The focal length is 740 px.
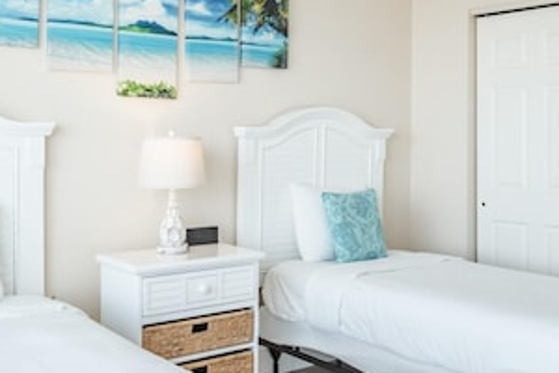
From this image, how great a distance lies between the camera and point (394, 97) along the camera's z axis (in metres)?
5.01

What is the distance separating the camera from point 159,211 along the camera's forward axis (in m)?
3.96

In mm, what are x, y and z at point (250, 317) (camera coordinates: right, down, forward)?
(-142, 658, 3781)

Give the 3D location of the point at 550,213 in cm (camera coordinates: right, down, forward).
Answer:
(165, 16, 444)

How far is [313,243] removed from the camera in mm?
4197

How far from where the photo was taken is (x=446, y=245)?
196 inches

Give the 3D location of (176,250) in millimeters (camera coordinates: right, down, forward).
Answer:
(-508, 314, 3697)

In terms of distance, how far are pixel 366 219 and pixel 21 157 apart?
1897mm

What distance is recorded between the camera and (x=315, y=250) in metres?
4.19

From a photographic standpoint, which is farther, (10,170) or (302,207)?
(302,207)

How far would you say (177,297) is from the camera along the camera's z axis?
3511 mm

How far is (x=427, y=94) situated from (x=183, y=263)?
2.34 m

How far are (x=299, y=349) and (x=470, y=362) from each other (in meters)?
1.25

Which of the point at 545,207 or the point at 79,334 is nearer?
the point at 79,334

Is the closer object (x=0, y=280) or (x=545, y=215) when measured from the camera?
(x=0, y=280)

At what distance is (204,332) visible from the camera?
3.60m

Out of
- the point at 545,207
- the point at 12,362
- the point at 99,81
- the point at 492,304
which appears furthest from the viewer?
the point at 545,207

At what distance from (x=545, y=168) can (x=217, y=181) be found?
1992mm

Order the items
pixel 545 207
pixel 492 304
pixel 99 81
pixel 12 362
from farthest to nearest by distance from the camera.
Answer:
1. pixel 545 207
2. pixel 99 81
3. pixel 492 304
4. pixel 12 362

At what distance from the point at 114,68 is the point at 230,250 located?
43.4 inches

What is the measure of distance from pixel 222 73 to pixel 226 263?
112 cm

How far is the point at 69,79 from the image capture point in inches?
142

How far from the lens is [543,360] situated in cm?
276
